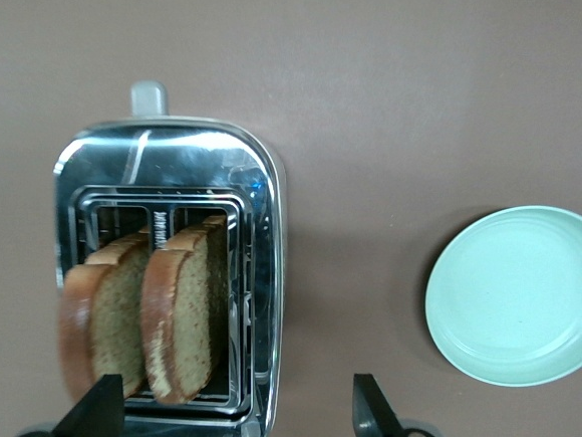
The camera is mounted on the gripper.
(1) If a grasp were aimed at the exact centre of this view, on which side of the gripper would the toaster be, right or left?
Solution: Left.
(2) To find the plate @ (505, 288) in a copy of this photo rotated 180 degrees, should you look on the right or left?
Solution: Left.
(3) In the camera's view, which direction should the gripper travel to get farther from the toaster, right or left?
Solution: Right.
